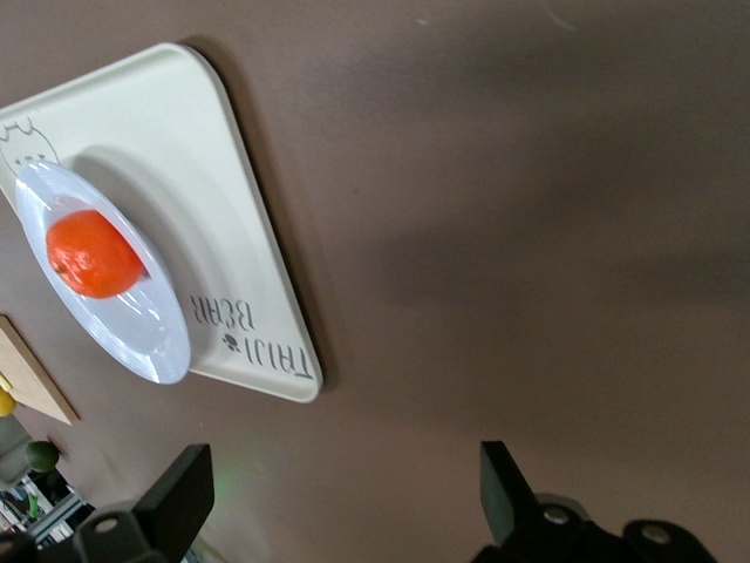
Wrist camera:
Question: does the gripper need to shift left to line up with the orange at (89, 255)
A) No
B) Yes
Answer: B

Question: The plate at (138, 325) sits on which side of the fingers, left or right?
A) right
B) left
Answer: B

Question: How far is the orange at (89, 255) from me, looking through this camera?
A) 22.5 cm
B) 35.3 cm
Answer: B

Question: Ignoring left-right and up-down, how far ahead of the fingers along the tool axis is the plate at (138, 325)?
A) 131.7 cm
B) 62.8 cm
C) 29.9 cm
Answer: C

Question: Is the orange at (89, 255) higher or lower than the gripper's aim point in the wrist camera, and by what distance?
A) up 5.9 cm
B) down 5.9 cm
Answer: A

